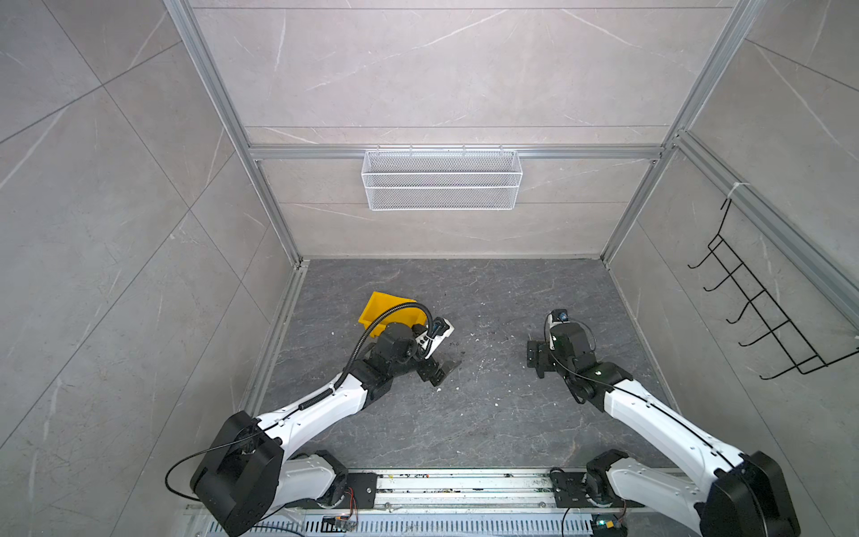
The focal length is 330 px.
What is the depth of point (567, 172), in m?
1.01
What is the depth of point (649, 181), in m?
1.00
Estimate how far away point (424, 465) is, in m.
0.79
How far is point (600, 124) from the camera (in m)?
0.90
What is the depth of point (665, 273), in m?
0.98
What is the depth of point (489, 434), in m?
0.83
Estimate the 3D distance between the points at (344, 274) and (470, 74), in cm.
74.3
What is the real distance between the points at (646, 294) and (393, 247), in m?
0.90
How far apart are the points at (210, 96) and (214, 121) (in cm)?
5.7
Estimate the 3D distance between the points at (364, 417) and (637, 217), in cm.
107.5
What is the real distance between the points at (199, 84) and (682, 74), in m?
1.18
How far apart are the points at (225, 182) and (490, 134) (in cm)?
73.3
